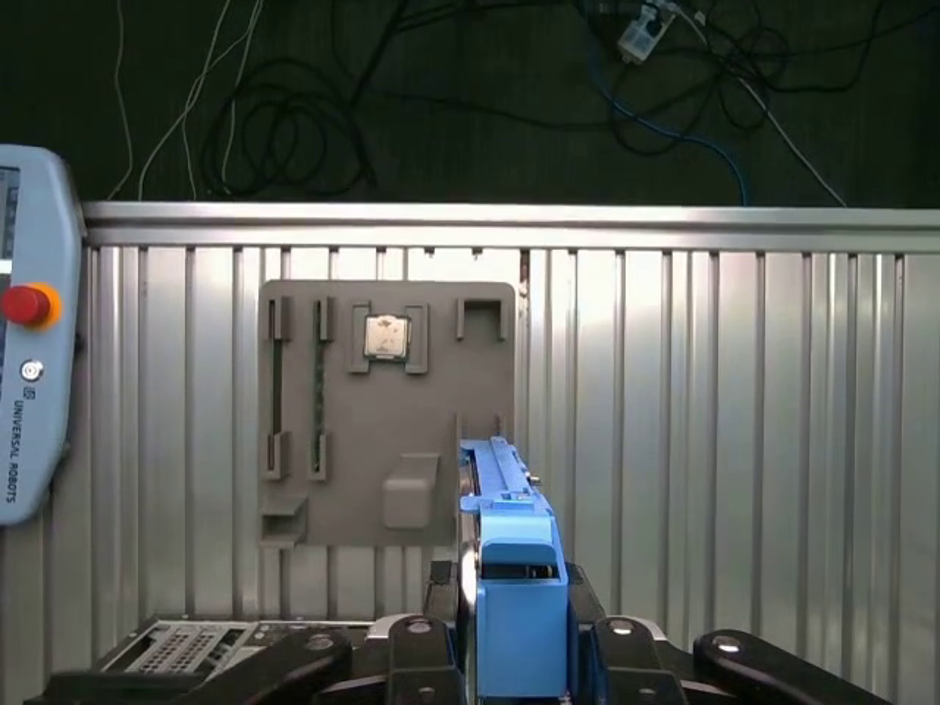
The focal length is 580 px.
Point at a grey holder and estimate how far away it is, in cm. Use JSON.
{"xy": [384, 373], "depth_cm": 47.5}
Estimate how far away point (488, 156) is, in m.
1.321
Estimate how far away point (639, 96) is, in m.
1.327
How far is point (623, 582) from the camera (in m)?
0.489
